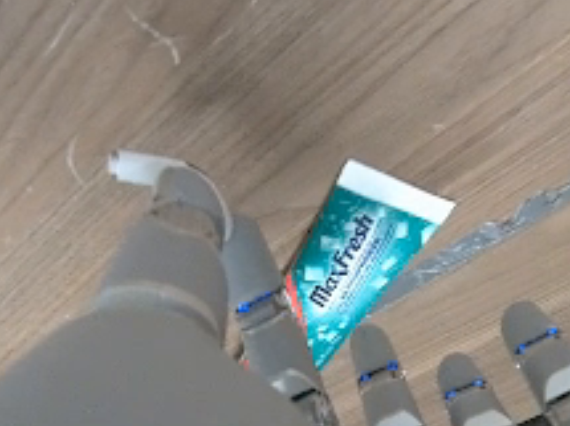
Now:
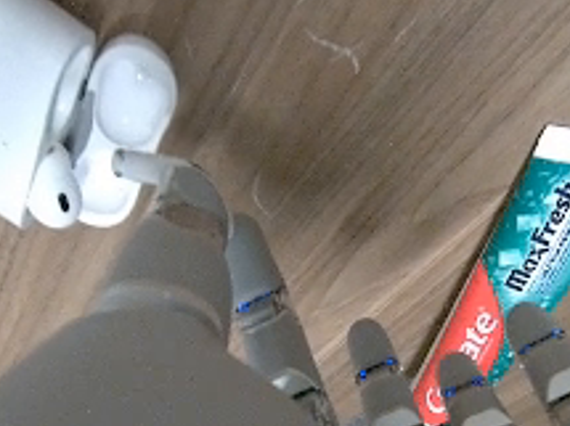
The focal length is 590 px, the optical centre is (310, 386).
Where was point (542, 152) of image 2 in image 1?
[344, 182]
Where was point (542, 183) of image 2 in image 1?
[343, 210]
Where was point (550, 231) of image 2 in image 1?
[349, 256]
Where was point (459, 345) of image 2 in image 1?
hidden
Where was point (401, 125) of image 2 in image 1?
[218, 126]
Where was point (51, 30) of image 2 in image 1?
out of view
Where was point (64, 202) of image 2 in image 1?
out of view
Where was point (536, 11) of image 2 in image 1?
[338, 54]
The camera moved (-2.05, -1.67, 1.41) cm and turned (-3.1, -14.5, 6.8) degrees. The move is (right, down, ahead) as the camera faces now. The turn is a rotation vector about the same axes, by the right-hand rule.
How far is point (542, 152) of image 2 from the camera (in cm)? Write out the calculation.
Match in image 1: (344, 182)
Lens distortion: small, but non-square pixels can throw off triangulation
Estimated depth ≈ 21.5 cm
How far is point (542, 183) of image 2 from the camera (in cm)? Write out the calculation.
Match in image 1: (343, 210)
Lens distortion: small, but non-square pixels can throw off triangulation
Estimated depth ≈ 22.2 cm
